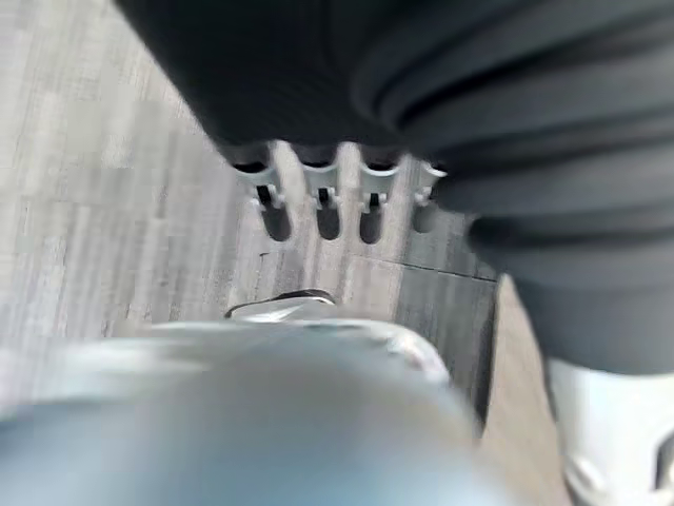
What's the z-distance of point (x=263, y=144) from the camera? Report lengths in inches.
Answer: I'd estimate 4.0 inches.
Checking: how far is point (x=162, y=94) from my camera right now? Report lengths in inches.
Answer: Depth: 21.0 inches.
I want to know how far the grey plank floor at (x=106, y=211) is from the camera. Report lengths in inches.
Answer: About 20.4 inches from the camera.
